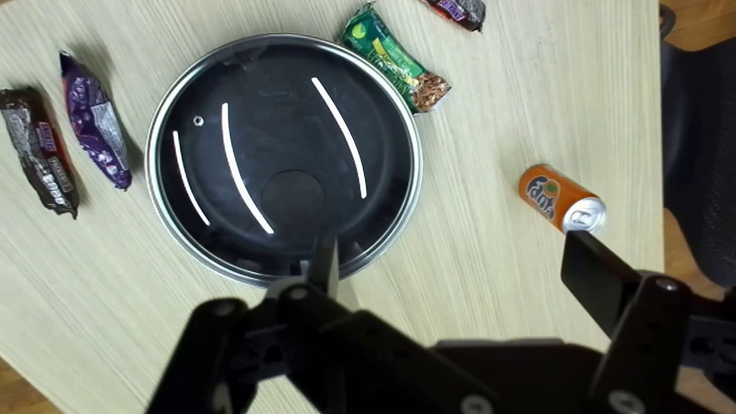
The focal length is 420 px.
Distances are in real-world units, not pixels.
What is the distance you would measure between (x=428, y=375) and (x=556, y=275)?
2.071ft

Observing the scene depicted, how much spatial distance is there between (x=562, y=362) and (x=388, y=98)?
365mm

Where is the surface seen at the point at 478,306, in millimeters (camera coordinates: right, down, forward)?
(166, 153, 648)

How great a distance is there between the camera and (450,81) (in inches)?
19.13

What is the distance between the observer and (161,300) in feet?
1.821

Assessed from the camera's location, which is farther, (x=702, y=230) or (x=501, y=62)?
(x=702, y=230)

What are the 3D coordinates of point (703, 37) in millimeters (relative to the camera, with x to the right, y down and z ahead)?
(1091, -559, 1384)

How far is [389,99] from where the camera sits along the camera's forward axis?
42.4 cm

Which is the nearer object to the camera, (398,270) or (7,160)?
(7,160)

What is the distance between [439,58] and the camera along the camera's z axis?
0.473 meters

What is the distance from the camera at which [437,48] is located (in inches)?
18.41

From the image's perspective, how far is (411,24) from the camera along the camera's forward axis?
45.3 centimetres

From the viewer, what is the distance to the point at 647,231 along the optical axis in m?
0.633

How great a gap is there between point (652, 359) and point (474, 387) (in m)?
0.039

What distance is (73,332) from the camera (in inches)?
21.75

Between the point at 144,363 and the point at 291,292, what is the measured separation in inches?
23.57

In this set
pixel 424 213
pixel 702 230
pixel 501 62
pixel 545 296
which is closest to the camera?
pixel 501 62
